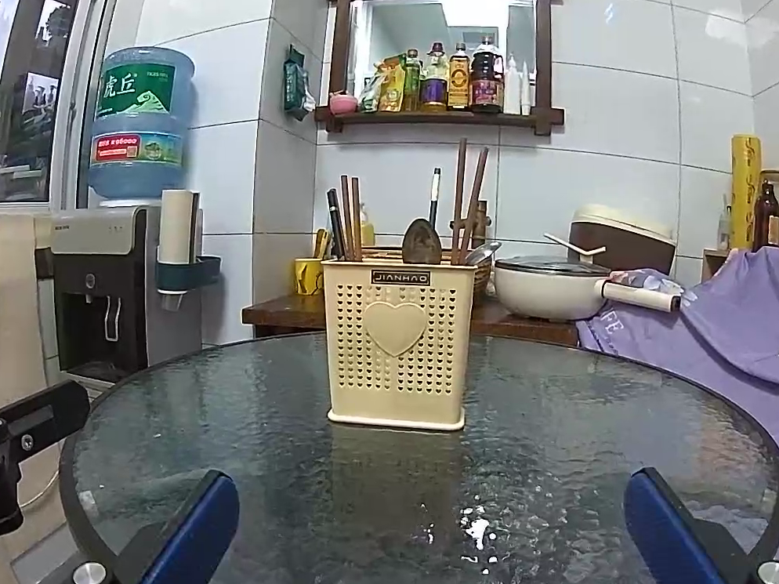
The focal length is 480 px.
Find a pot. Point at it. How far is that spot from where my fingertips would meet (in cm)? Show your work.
Where the fingertips would meet: pixel (433, 464), depth ≈ 12.9 cm
Pot: pixel (537, 288), depth ≈ 103.8 cm
Forward = object depth - fingertip depth = 103.8 - 12.9 = 90.9 cm
Right of the fingertips ≈ 23.4 cm
Down from the fingertips ≈ -13.2 cm
Total distance = sqrt(forward^2 + right^2 + down^2) = sqrt(90.9^2 + 23.4^2 + (-13.2)^2) = 94.8 cm
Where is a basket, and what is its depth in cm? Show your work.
Location: (397, 323)
Edges: (387, 425), (399, 263)
Size in the image = sqrt((399 - 387)^2 + (425 - 263)^2) = 162 px
Actual size ≈ 15.6 cm
Distance from the camera = focal length * actual size / size in the image = 480 * 15.6 / 162 = 46.2 cm
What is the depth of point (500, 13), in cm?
132.9
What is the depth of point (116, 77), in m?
0.858
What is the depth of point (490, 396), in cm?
56.9
